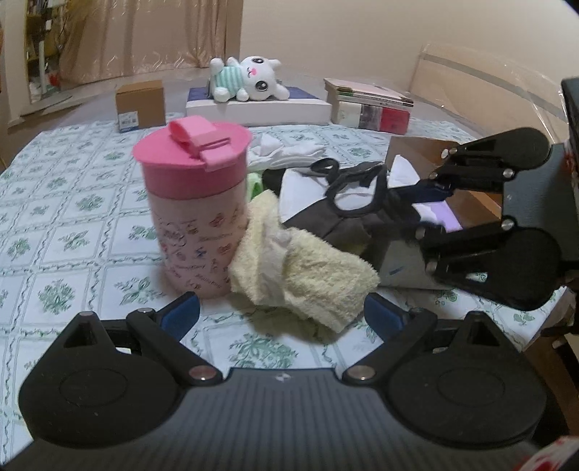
The distance from the camera to the white plush at x=249, y=78 is five hundred fifty millimetres.
From the lens, the pink tumbler at x=195, y=203 is about one hundred seventy-eight millimetres away.
The camera sees the small cardboard box at x=139, y=105 at a depth of five hundred thirty-one millimetres.
